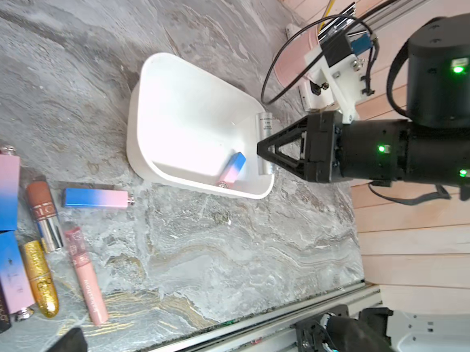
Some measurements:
Would moving the gripper leftward in the image take it from the gold tube @ (39, 273) toward the pink-and-blue lipstick @ (230, 173)?
no
A hand sweeping in sideways from the left side of the frame would come level with which one first, the pale pink tube @ (76, 242) or the pink-and-blue lipstick @ (230, 173)?
the pale pink tube
Would a gripper entering from the left border of the photo reach the pale pink tube @ (76, 242) sooner than one entering from the right border?
yes
If only the right half of the picture were kept, would the gold tube @ (39, 273) be cropped out?
yes
